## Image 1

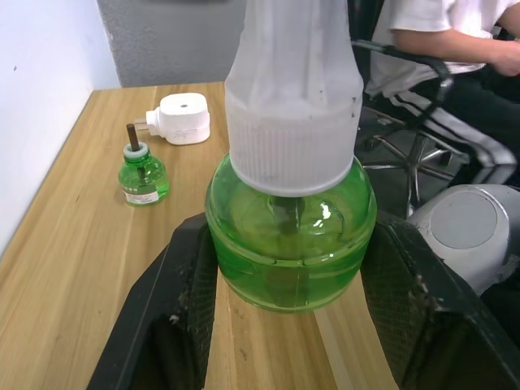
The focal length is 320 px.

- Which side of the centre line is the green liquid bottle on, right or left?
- left
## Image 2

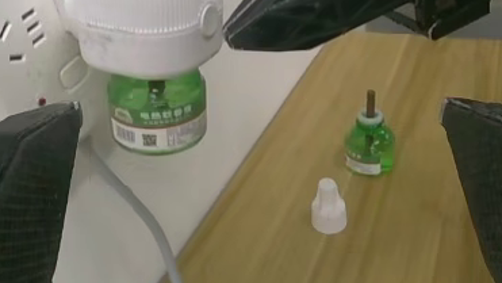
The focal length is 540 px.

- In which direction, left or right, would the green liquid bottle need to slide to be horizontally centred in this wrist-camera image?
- right
